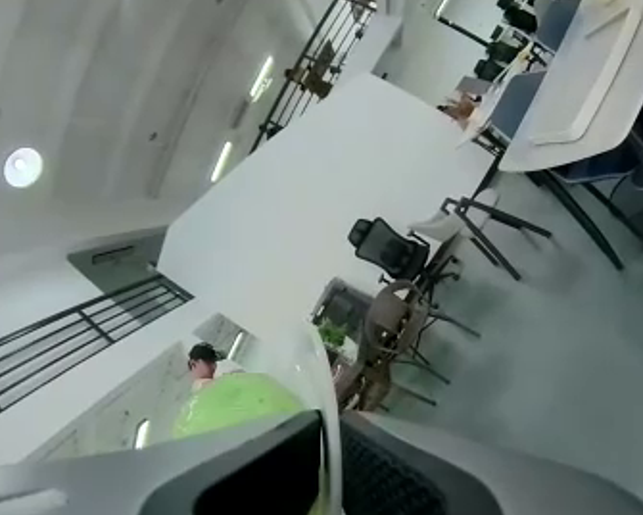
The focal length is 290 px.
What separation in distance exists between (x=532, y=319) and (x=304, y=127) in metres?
3.40

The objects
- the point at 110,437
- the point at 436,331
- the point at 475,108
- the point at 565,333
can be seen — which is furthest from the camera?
the point at 110,437

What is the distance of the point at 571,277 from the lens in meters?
1.25

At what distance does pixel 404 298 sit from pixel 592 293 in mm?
1390

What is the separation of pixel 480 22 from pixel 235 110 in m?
6.08

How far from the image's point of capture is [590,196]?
1339mm

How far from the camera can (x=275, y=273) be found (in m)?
4.01

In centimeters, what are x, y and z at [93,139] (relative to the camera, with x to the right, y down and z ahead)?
(-416.5, -219.4, 442.7)

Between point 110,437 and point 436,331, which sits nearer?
point 436,331

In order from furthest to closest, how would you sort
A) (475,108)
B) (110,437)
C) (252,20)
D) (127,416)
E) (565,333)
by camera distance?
1. (252,20)
2. (127,416)
3. (110,437)
4. (475,108)
5. (565,333)

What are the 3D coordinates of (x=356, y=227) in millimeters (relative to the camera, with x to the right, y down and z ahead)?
(404, -353, 3413)

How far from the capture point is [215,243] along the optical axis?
4.20 meters

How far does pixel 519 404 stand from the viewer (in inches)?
44.68

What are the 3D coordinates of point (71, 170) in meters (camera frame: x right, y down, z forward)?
(-4.536, -1.637, 4.345)

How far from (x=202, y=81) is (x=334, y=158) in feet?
14.19

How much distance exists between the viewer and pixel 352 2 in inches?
184.35

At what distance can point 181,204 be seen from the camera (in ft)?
23.47

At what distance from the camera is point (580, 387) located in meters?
0.86

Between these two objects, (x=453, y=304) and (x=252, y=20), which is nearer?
(x=453, y=304)

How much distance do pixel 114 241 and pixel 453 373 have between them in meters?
6.06

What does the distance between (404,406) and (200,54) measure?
699.3 cm

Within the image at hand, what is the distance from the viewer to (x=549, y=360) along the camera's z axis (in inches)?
43.72

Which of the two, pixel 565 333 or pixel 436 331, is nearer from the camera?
pixel 565 333
